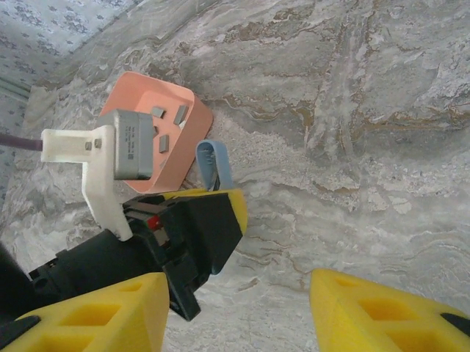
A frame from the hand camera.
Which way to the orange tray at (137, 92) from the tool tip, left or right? left
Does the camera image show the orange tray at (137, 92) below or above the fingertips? above
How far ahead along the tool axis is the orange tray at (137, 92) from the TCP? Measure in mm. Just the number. 385
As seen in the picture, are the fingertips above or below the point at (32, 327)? above
